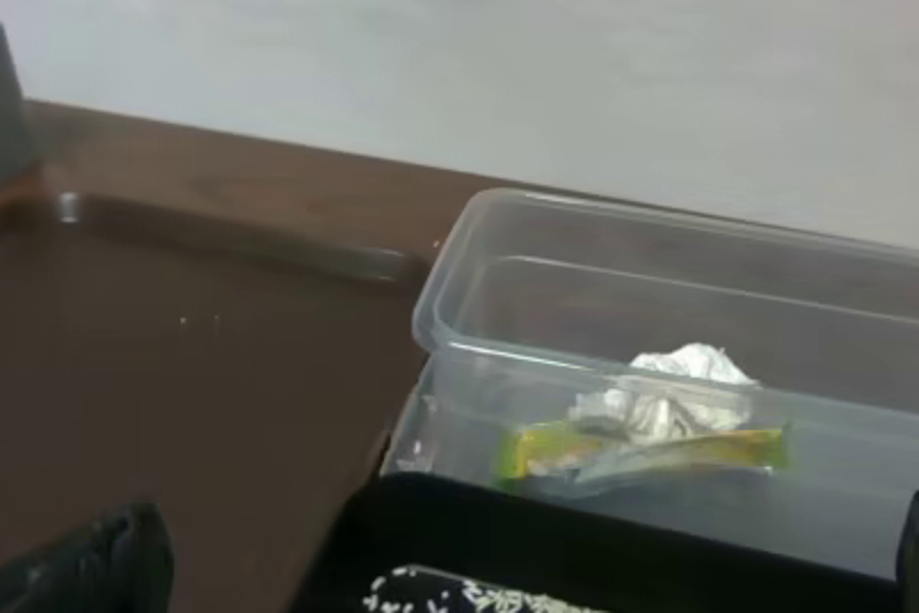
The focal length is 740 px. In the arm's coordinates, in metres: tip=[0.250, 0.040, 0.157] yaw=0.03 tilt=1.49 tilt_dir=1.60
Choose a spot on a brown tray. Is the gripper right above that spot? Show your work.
Brown tray: at (85, 353)
Spot straight below the gripper: below the image
Gap right in the image ≈ -0.208 m
Gap up in the image ≈ 0.239 m
Image right, in the arm's axes = (cos(yaw), sin(yaw)) = (cos(0.03), sin(0.03)) = (1.000, 0.030)
Image up, in the arm's axes = (-sin(yaw), cos(yaw)) = (-0.030, 1.000)
Move = gap right × image right + gap up × image up = -0.208 × (1.000, 0.030) + 0.239 × (-0.030, 1.000) = (-0.215, 0.233) m
New position = tip + move = (0.250, 0.040) + (-0.215, 0.233) = (0.035, 0.273) m
Distance to move = √((-0.215)² + 0.233²) = 0.317 m
Lined up (within 0.02 m)? 0.317 ≥ 0.02, so no
